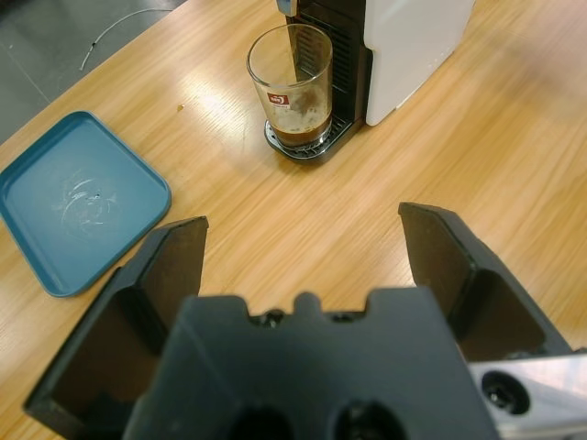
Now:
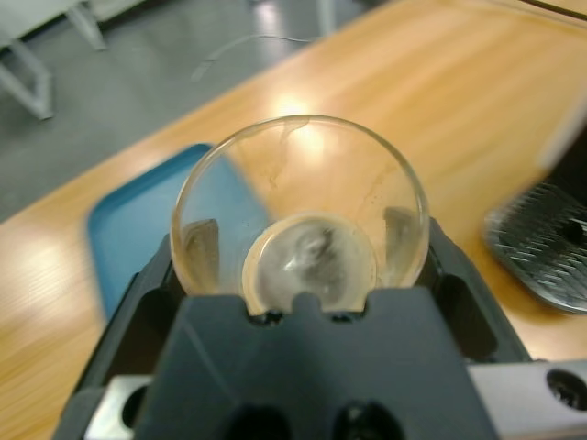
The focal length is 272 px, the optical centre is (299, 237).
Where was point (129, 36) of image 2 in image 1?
[2, 34]
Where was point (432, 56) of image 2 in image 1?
[247, 19]
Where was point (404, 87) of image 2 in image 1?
[228, 45]
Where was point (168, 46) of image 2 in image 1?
[45, 36]
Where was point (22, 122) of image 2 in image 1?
out of view
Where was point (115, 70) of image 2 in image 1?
out of view
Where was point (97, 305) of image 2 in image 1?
[21, 244]
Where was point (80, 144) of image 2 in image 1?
out of view
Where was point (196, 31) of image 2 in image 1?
[73, 15]
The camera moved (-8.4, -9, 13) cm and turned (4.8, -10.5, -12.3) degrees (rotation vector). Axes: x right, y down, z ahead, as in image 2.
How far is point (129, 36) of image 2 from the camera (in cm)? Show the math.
In image 1: (2, 34)
Lens distortion: too large to triangulate
Depth by eye ~ 234.1 cm
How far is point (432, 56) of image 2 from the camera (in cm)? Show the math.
In image 1: (247, 19)
Lens distortion: small
Corrected for the turn = (247, 19) rotated by (-4.8, 10.5, 12.3) degrees = (341, 54)
Shift in x = 341 - 432 = -91 px
Pixels from centre = 341 - 299 = 42 px
Depth = (focal length * move right - pixels from centre * move ahead) / shift = (272 * (-8.4) - 42 * 13) / (-91) = (-2284.8 - 546) / (-91) = -2830.8 / (-91) = 31.1 cm
